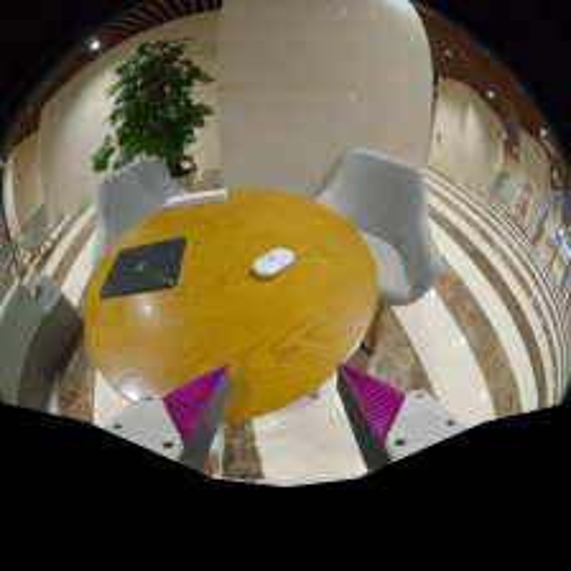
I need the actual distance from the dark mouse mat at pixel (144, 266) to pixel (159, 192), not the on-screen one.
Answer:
0.927 metres.
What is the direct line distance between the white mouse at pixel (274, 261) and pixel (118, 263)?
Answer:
0.465 metres.
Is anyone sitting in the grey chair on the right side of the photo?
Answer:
No, that chair is empty.
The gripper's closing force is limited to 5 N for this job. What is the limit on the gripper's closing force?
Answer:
The closing force is limited to 5 N.
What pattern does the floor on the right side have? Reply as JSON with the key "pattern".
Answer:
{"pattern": "stripes"}
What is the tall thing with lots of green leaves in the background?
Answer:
It is a large leafy plant.
